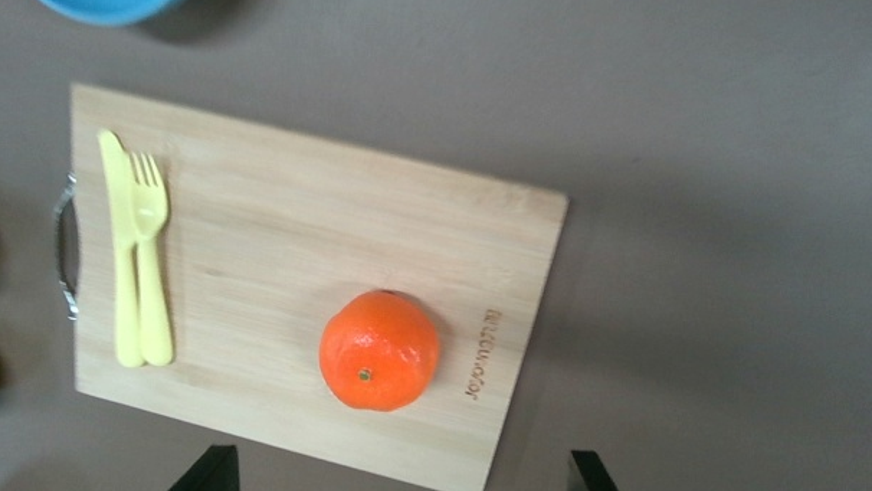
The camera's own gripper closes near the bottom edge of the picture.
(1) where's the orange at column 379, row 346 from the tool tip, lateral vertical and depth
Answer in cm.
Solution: Using the gripper's own axes, the move from the fingertips to the orange at column 379, row 346 is 2.6 cm to the left, 0.1 cm up and 17.3 cm forward.
